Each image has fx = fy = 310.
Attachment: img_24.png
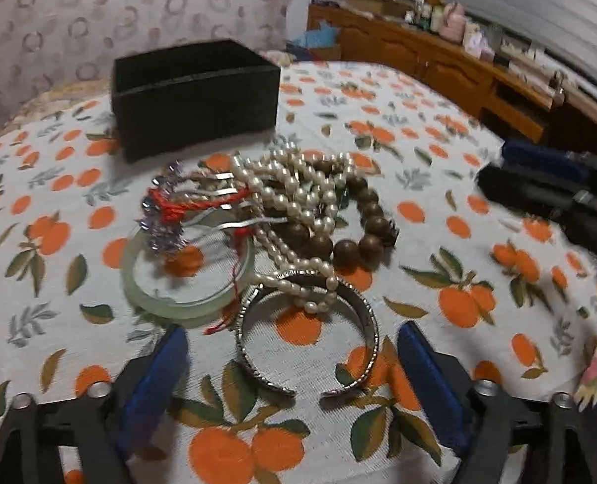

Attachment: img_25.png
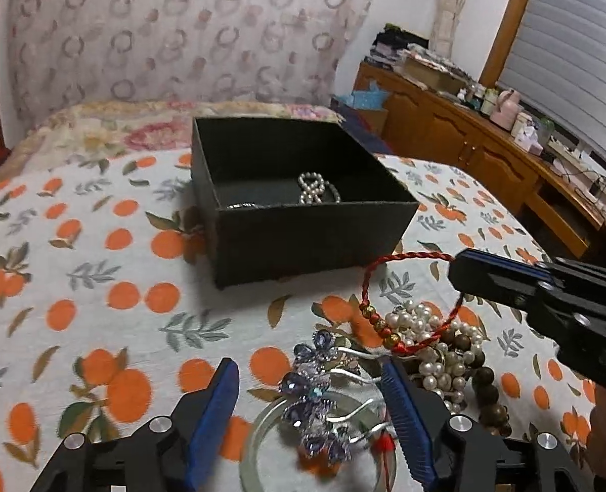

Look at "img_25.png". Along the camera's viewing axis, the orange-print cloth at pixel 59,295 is 14.4cm out.
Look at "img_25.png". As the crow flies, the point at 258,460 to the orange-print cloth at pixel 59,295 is 14.8cm.
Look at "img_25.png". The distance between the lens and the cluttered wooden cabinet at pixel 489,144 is 123.5cm.
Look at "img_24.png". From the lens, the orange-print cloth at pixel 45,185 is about 17.9cm away.
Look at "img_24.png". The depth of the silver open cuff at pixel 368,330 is 13.5cm.
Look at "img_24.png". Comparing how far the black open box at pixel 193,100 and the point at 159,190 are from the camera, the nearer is the point at 159,190.
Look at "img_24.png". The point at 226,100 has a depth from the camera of 20.5cm.
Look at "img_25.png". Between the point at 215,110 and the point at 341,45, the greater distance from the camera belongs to the point at 341,45.
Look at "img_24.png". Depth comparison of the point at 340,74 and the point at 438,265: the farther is the point at 340,74.
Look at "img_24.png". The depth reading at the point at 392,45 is 136.4cm.
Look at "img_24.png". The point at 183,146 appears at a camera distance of 21.7cm.
